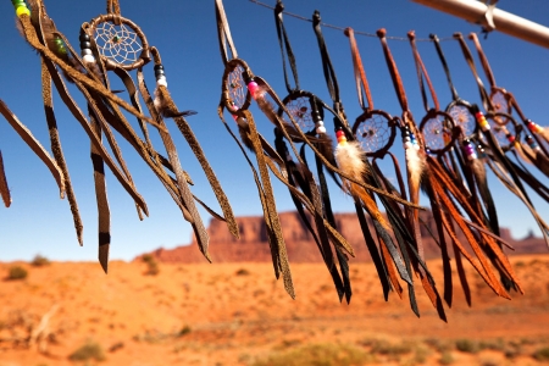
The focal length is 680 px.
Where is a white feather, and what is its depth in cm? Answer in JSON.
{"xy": [415, 167], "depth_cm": 85.0}
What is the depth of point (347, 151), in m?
0.776
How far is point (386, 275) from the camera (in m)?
0.735
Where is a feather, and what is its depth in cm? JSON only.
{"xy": [356, 172], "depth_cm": 76.6}
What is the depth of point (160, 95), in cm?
66.0
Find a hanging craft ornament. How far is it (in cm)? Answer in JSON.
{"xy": [359, 192], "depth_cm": 71.4}
